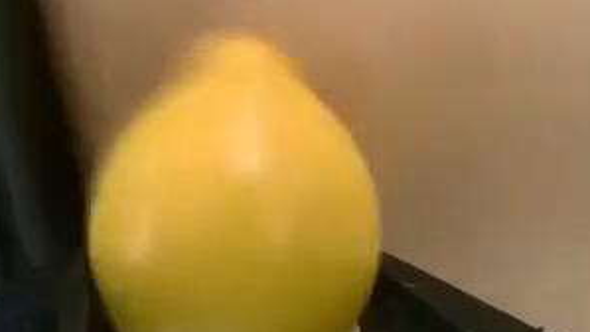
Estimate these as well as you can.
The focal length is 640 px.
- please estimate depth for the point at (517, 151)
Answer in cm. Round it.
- 9 centimeters.
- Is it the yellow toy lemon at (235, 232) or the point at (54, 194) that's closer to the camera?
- The yellow toy lemon at (235, 232).
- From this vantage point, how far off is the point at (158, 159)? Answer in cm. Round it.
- 8 centimeters.
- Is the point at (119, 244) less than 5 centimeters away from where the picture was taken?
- Nope.
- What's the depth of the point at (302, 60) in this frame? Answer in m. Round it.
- 0.09 meters.
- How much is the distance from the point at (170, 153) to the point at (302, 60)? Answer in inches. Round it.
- 1 inch.
